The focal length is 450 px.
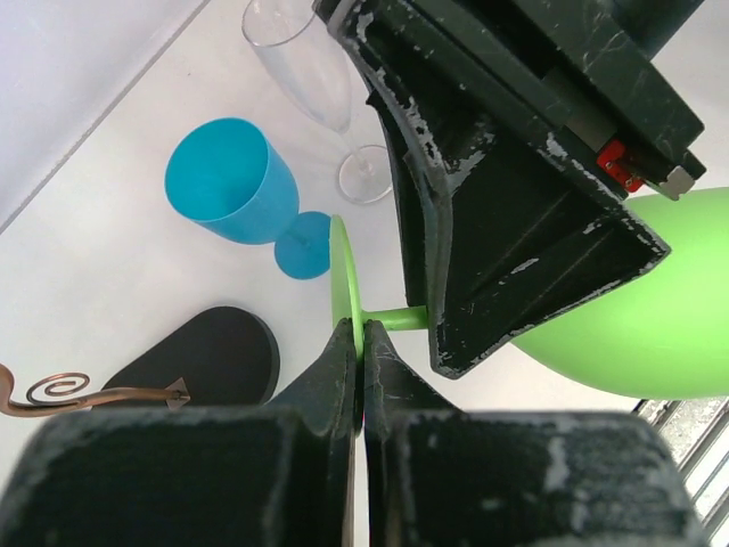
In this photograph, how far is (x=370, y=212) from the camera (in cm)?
45.5

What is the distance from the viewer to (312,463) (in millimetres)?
45

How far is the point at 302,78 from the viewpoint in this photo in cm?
29.7

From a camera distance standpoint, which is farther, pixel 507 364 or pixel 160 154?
pixel 160 154

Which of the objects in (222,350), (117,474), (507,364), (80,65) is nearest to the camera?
(117,474)

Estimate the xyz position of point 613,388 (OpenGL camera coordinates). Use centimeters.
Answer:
(8.4, -3.9, -15.0)

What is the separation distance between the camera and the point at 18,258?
1.902 ft

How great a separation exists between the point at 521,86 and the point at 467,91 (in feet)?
0.035

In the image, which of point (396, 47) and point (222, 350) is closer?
point (396, 47)

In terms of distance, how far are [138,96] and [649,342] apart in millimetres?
677

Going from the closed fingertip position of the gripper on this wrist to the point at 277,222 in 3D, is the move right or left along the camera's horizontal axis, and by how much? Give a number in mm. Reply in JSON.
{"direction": "left", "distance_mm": 67}

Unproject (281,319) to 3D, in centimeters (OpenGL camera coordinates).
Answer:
(-8.7, -4.6, -44.7)

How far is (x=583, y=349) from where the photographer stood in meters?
0.144

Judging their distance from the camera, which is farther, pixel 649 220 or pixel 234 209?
pixel 234 209

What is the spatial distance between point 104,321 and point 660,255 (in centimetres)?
55.1

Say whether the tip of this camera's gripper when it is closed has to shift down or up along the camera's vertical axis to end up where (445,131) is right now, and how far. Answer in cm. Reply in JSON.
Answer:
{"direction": "up", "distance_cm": 5.0}

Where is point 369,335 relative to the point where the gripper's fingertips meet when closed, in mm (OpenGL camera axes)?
(3, 1, 25)

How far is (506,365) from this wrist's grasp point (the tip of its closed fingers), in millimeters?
264

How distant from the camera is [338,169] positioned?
481mm

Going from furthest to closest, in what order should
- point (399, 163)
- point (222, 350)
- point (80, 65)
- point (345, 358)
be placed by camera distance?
point (80, 65)
point (222, 350)
point (399, 163)
point (345, 358)

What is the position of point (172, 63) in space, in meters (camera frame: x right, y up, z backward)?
(-0.271, 0.292, -0.608)

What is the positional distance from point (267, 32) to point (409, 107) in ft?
0.823

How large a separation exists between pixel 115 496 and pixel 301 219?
1.484 feet

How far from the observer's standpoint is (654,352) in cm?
13.8

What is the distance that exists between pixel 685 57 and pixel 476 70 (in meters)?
0.461

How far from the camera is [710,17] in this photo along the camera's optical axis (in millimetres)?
416

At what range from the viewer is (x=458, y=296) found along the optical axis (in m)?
0.132
